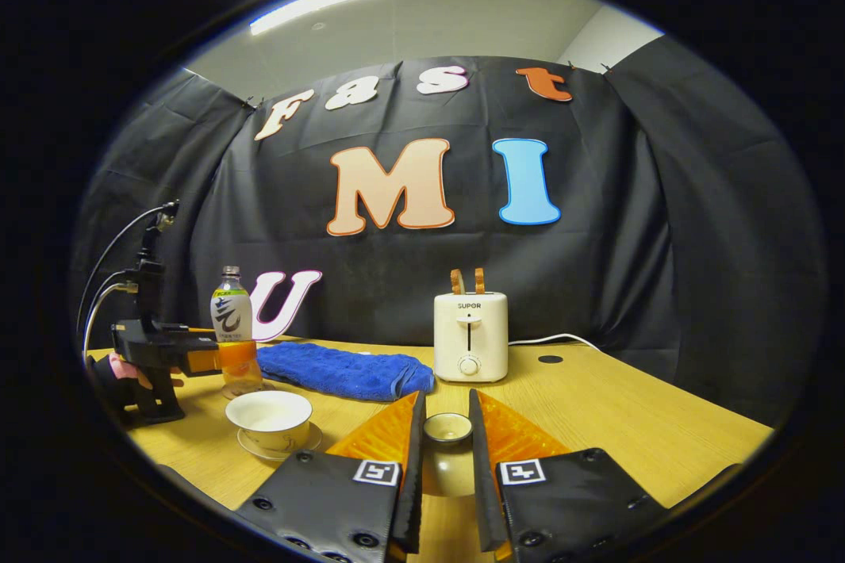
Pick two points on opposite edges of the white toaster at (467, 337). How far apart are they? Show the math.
Physical size ≈ 12.7 cm
Edges: (434, 337), (507, 337)
Apparent size = 507 − 434 = 73 px
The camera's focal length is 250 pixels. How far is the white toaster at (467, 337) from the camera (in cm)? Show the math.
Distance from the camera = focal length × physical size ÷ apparent size = 250 × 12.7 ÷ 73 = 43.5 cm
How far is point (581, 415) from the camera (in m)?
0.256
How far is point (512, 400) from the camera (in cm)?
33.6
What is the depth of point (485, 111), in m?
0.651
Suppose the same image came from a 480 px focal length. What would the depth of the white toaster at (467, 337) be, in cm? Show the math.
Distance from the camera = focal length × physical size ÷ apparent size = 480 × 12.7 ÷ 73 = 83.5 cm
